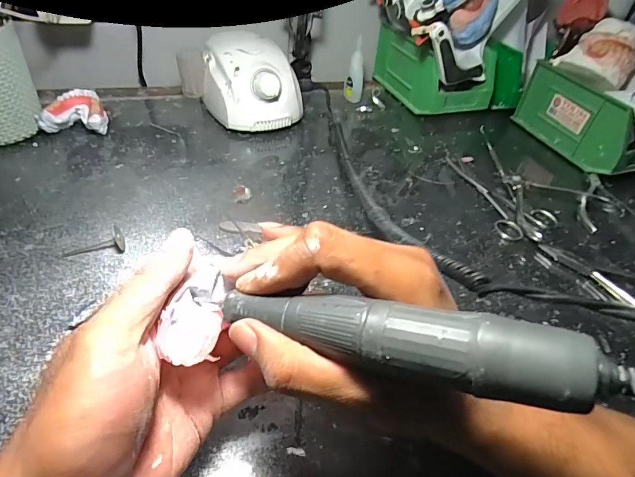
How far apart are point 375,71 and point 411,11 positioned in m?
0.17

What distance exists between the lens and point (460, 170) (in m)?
0.47

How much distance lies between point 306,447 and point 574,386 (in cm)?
16.0

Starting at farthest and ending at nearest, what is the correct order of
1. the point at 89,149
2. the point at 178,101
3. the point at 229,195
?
the point at 178,101 → the point at 89,149 → the point at 229,195

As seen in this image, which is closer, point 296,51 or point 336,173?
point 336,173

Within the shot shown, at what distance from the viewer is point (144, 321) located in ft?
0.57

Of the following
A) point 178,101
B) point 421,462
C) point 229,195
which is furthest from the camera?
point 178,101

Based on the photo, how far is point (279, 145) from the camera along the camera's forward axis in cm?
48.1

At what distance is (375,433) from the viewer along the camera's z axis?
241 millimetres

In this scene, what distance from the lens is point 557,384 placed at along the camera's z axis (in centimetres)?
12.1

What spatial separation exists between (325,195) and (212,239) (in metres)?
0.13

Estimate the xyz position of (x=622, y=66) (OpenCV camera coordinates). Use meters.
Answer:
(0.353, -0.199, 0.461)

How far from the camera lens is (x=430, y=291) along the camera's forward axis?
16.4 cm

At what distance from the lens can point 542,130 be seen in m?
0.55

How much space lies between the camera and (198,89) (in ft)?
1.64

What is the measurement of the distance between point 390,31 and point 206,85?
0.29 m

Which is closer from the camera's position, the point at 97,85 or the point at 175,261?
the point at 175,261

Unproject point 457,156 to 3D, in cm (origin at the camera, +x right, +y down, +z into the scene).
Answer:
(17.2, -10.0, 49.0)

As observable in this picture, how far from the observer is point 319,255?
0.16 meters

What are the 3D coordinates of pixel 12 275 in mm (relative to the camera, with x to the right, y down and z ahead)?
(-229, 28, 304)

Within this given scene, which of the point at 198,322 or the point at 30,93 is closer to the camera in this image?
the point at 198,322

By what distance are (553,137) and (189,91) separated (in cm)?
47.8

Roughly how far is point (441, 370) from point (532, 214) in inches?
13.60
